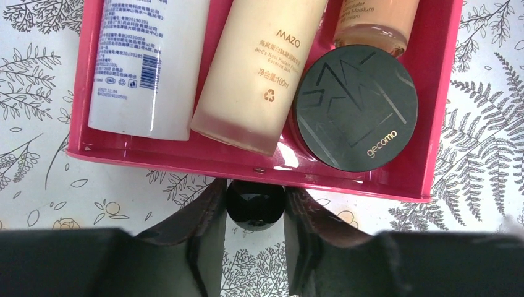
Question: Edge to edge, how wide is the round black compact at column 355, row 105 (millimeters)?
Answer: Around 62 mm

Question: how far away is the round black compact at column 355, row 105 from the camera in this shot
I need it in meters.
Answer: Around 0.128 m

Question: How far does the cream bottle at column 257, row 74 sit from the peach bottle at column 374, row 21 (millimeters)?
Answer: Around 63 mm

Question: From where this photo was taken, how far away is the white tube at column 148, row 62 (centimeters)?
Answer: Around 10.5 cm

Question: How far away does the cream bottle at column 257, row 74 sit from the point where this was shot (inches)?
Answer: Around 4.4 in

